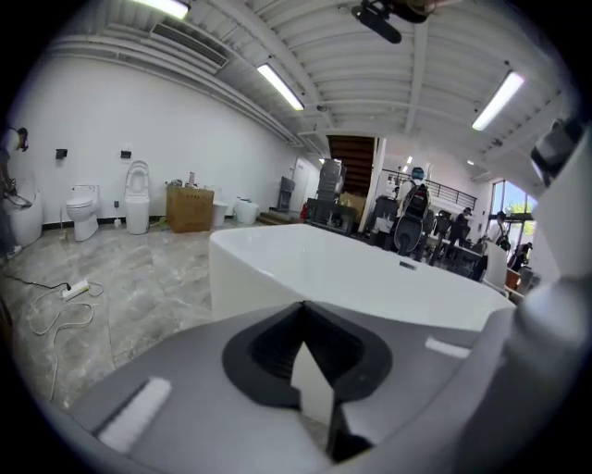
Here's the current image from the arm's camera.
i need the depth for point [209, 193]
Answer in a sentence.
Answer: From where the picture was taken, point [209, 193] is about 6.0 feet away.
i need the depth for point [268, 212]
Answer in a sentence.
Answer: From where the picture was taken, point [268, 212] is about 13.2 feet away.
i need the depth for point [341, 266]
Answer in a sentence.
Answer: From where the picture was taken, point [341, 266] is about 2.7 feet away.
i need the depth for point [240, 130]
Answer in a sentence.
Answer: From where the picture was taken, point [240, 130] is about 8.2 feet away.
